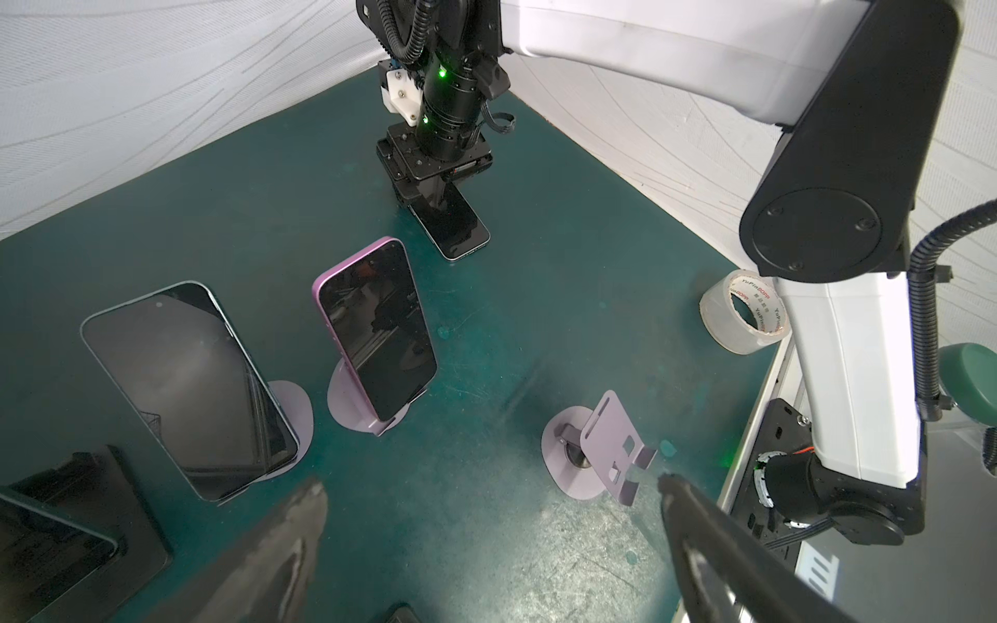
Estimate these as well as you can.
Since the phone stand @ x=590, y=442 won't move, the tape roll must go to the left in the image to meet it.
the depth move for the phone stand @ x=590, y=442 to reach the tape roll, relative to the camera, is farther
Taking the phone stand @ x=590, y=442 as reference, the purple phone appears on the left side in the photo.
